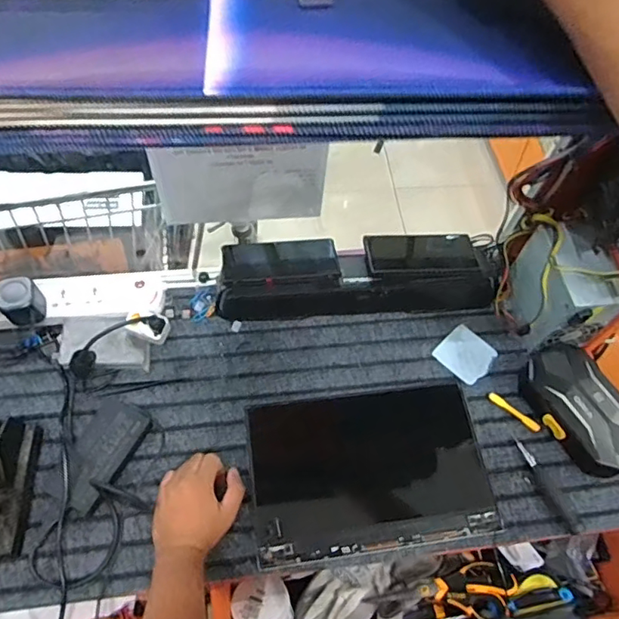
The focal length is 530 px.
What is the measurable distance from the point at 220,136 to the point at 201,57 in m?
0.044

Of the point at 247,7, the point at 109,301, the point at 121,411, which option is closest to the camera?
the point at 247,7

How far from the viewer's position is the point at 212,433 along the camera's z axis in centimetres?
74.2

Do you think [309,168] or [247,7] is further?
[309,168]

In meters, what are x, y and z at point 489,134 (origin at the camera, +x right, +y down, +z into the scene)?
(0.111, -0.108, 0.331)

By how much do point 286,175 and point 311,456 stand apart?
0.868m

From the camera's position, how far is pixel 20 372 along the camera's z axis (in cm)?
77.5

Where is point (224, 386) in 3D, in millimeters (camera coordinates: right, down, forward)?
(-124, 113, 780)

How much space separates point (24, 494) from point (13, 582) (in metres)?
0.100

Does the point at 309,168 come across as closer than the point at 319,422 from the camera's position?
Yes

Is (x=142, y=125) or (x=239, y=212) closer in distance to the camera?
(x=142, y=125)

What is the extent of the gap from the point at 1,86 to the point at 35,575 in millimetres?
589

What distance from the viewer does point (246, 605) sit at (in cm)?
72.0

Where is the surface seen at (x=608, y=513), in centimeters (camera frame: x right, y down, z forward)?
(40.4, 27.6, 71.3)

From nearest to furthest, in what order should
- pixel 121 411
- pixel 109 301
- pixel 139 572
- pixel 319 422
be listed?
pixel 139 572 < pixel 121 411 < pixel 109 301 < pixel 319 422

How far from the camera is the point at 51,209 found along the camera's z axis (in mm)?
784

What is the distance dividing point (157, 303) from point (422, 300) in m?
0.404

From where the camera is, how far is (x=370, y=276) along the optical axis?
2.604ft

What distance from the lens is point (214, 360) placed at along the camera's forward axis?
79.9cm

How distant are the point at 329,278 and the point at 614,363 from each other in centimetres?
102.3

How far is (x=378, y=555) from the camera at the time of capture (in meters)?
0.682

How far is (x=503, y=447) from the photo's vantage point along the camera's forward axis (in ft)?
2.477

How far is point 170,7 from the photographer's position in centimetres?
29.0
